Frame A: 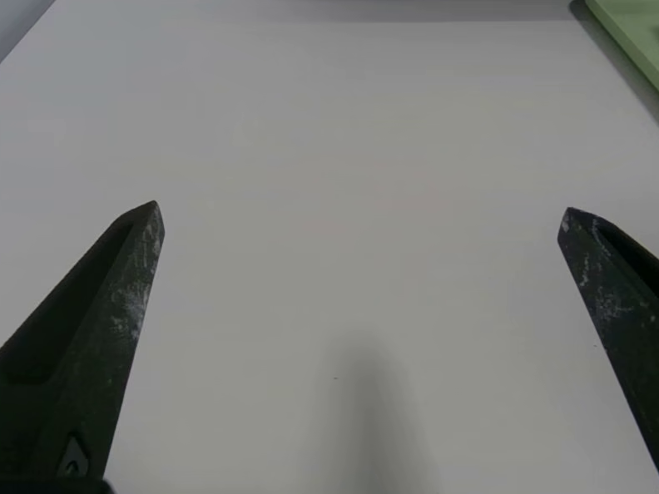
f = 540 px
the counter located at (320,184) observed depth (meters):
0.267
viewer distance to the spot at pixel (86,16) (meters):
0.410
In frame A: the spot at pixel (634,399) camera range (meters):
0.094
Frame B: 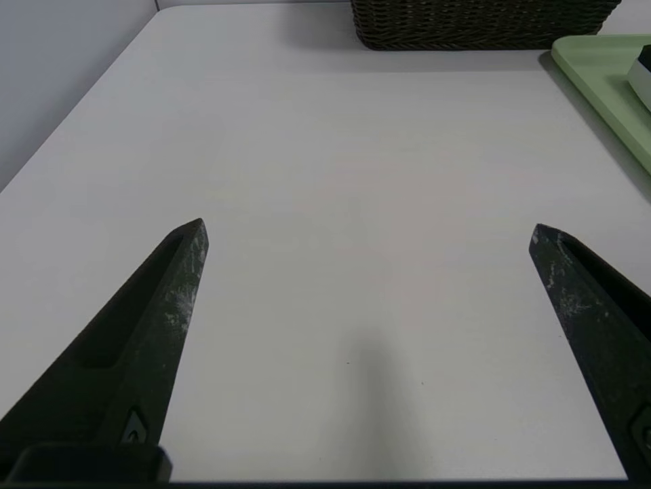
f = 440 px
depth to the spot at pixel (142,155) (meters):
0.314
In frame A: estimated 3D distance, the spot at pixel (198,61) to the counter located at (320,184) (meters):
0.154
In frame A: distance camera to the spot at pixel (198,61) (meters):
0.357
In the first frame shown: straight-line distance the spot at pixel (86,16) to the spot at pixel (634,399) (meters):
0.449
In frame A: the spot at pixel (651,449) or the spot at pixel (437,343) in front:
spot at pixel (651,449)
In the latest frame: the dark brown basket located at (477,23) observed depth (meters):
0.405
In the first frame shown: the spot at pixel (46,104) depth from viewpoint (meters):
0.322
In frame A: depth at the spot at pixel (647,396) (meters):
0.090
